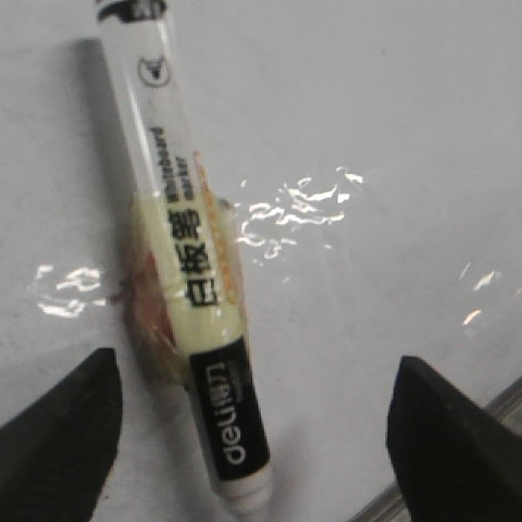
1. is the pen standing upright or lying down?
lying down
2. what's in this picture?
a deli whiteboard marker lies over a small yellowish and reddish thing on a shiny pale grey surface, with two dark gripper fingertips at the edges.
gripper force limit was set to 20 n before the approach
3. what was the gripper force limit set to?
20 n
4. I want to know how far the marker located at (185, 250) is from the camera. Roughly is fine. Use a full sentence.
The camera sees the marker located at (185, 250) at a depth of 12 centimeters.
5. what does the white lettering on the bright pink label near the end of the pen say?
the label is black, not pink, and it says deli
